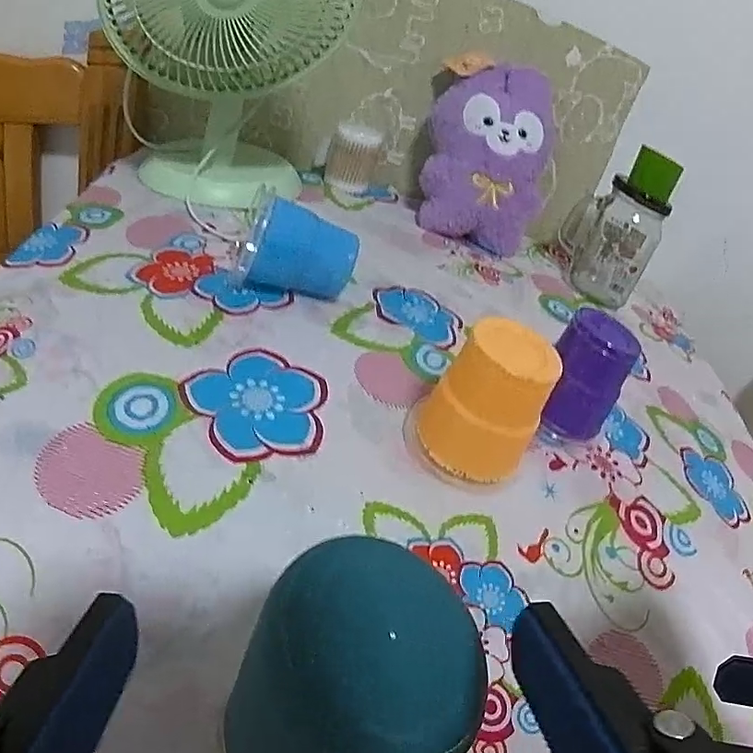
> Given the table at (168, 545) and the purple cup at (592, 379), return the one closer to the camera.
The table
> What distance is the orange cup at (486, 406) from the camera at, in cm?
28.1 centimeters
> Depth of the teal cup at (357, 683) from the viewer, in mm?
109 millimeters
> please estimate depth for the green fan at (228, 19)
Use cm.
33.9 centimeters
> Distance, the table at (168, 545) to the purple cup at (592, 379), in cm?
27.5 centimeters
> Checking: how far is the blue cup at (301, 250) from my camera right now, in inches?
14.8 inches
